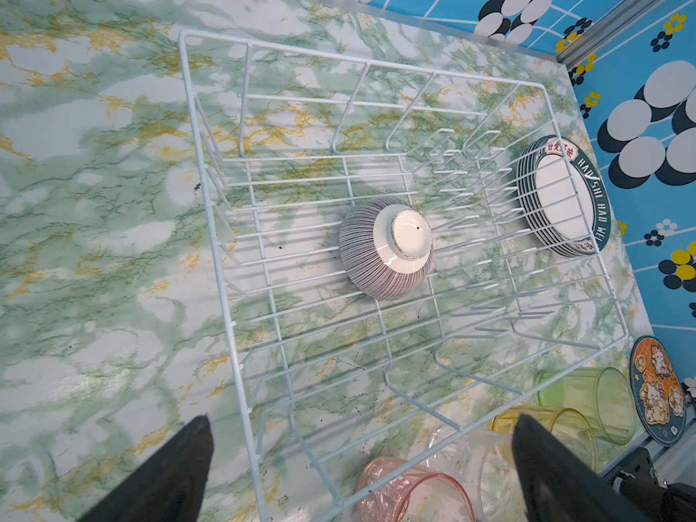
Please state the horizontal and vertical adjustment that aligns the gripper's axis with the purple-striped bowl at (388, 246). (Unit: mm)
Right 31 mm, then down 51 mm
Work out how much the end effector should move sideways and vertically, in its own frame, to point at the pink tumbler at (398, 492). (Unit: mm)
Right 33 mm, then down 199 mm
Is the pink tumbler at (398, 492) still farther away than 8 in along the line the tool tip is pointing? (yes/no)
No
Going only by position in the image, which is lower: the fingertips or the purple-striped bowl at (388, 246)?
The fingertips
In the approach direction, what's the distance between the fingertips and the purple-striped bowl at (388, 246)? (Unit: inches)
~8.7 in
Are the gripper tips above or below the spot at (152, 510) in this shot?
Above
